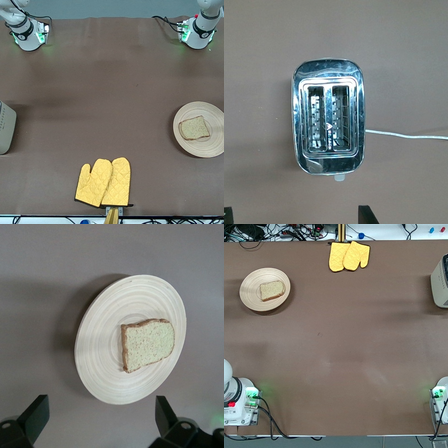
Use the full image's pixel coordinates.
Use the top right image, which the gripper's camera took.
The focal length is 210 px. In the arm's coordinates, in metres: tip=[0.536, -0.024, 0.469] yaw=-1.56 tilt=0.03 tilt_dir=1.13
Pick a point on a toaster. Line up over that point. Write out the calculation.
Toaster: pixel (328, 123)
Where the gripper would land: (306, 145)
Offset right in the image ≈ 0.047 m
Offset up in the image ≈ 0.047 m
Image right, in the arm's axes = (cos(yaw), sin(yaw)) = (cos(-1.56), sin(-1.56)) = (0.011, -1.000)
Image up, in the arm's axes = (-sin(yaw), cos(yaw)) = (1.000, 0.011)
Move = offset right × image right + offset up × image up = 0.047 × (0.011, -1.000) + 0.047 × (1.000, 0.011) = (0.048, -0.046) m
New position = tip + move = (0.536, -0.024) + (0.048, -0.046) = (0.584, -0.070) m
Length of the move = √(0.048² + (-0.046)²) = 0.066 m
Already lined up (within 0.02 m)? 0.066 ≥ 0.02, so no
